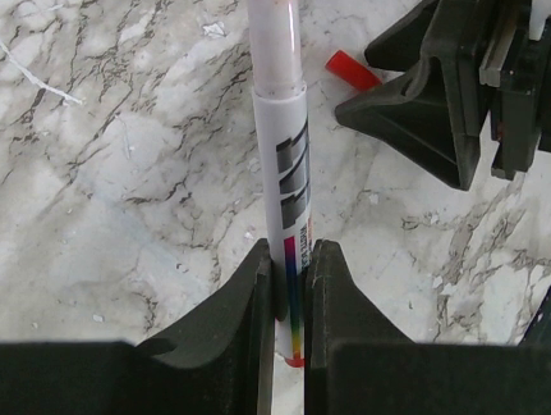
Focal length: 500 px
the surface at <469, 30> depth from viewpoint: 14.7cm
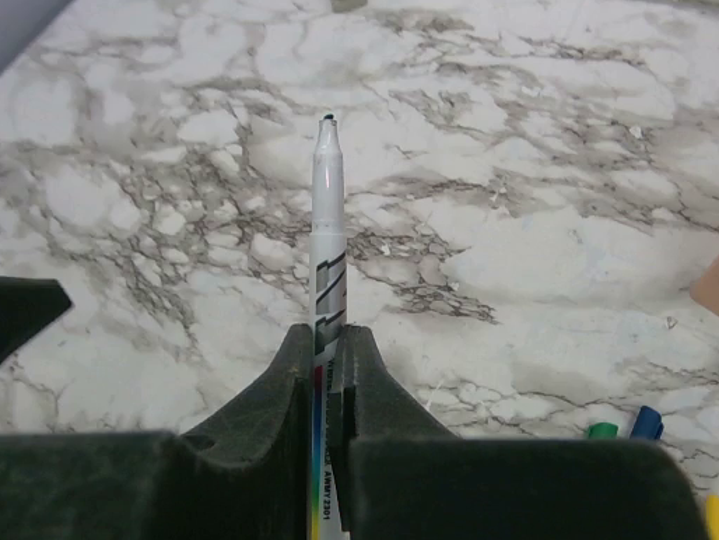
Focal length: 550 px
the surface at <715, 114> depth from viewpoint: 40.0cm
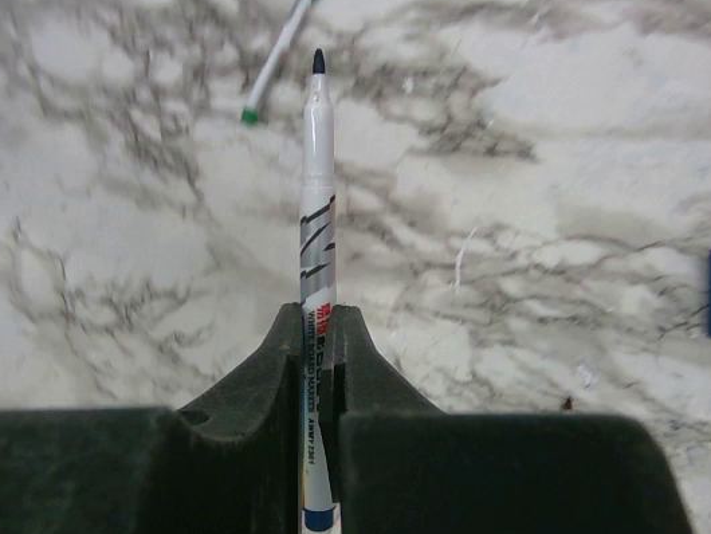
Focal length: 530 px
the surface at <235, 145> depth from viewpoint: 33.5cm
